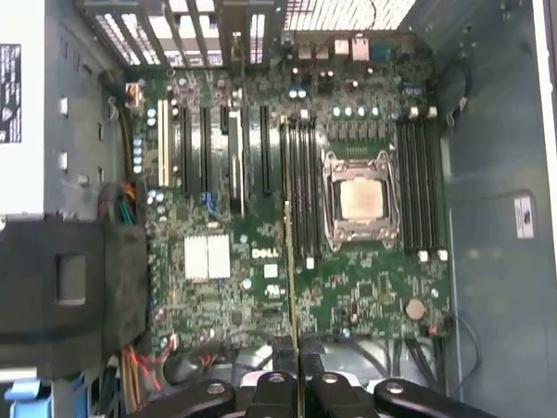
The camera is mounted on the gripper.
As far as I can tell, the spot at (348, 369) is 37.4 centimeters from the camera.
Out of the spot at (26, 144) and the spot at (207, 67), closest to the camera is the spot at (26, 144).
The direct distance between the spot at (26, 144) and the spot at (338, 250) works out to 28.0 centimeters.
